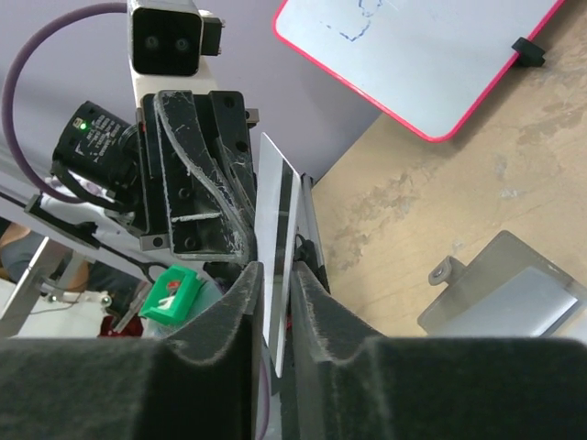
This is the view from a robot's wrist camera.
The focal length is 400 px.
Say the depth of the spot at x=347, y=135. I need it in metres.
The spot at x=347, y=135 sits about 0.747 m away.
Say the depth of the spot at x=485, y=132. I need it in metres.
The spot at x=485, y=132 sits about 0.454 m away.
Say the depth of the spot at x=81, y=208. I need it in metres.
The spot at x=81, y=208 sits about 0.483 m away.
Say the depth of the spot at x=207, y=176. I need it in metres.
The spot at x=207, y=176 sits about 0.209 m away.
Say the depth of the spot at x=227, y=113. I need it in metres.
The spot at x=227, y=113 sits about 0.243 m away.
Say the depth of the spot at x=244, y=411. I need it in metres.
The spot at x=244, y=411 sits about 0.068 m away.
